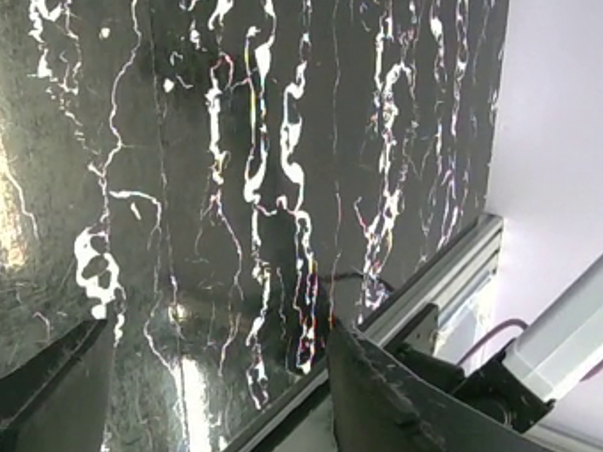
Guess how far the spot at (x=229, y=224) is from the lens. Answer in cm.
41.3 centimetres.
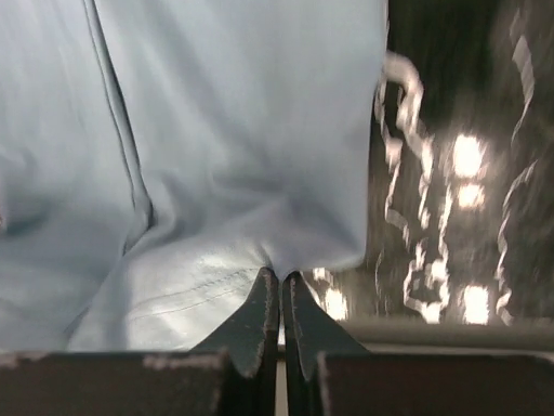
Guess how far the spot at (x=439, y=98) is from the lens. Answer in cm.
17.7 centimetres.
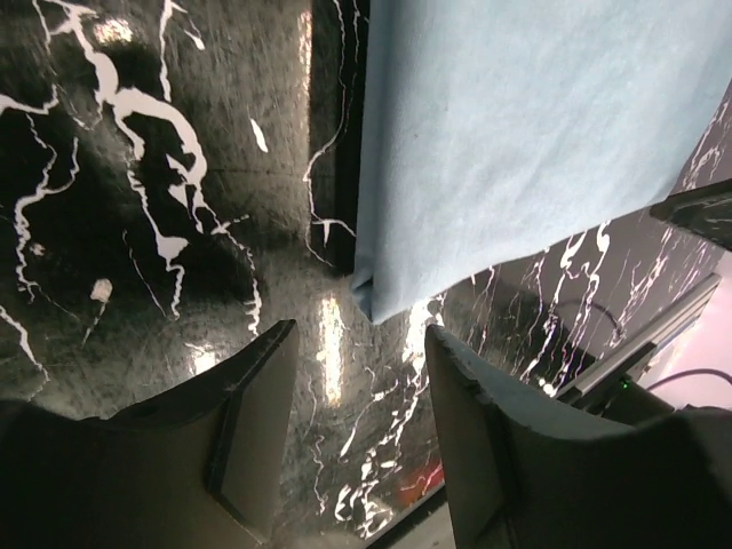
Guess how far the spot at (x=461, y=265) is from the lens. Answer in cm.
17.7 centimetres.
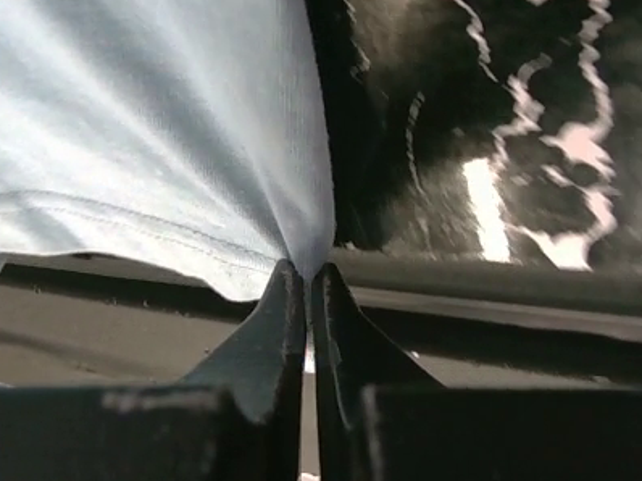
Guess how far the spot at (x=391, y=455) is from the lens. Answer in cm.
3.3 centimetres.
